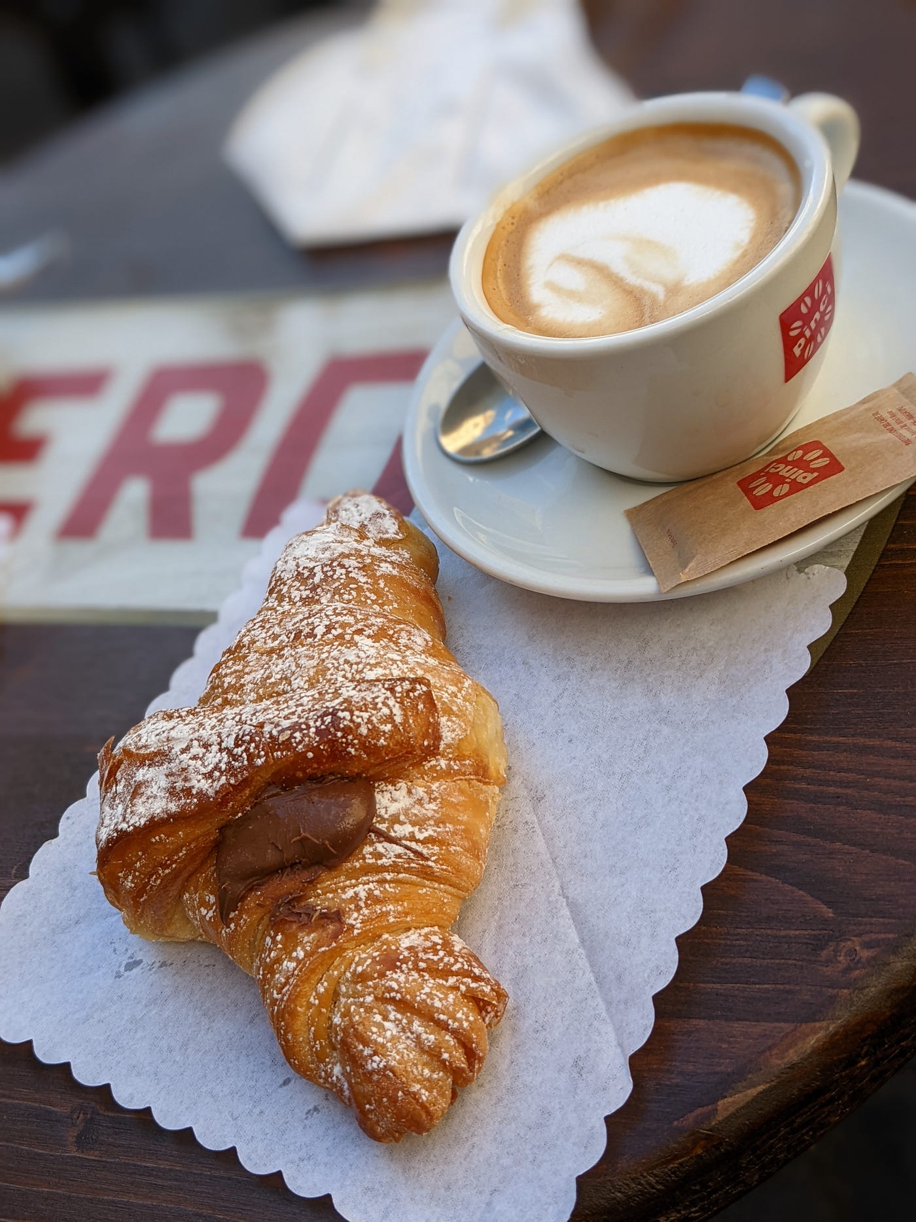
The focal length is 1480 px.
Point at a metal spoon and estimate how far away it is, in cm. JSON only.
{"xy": [484, 421], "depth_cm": 39.9}
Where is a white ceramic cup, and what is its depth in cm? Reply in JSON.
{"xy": [695, 349], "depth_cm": 33.0}
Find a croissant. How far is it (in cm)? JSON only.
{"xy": [326, 820], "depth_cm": 31.5}
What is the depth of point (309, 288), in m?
0.52
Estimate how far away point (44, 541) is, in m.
0.48
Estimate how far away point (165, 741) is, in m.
0.33
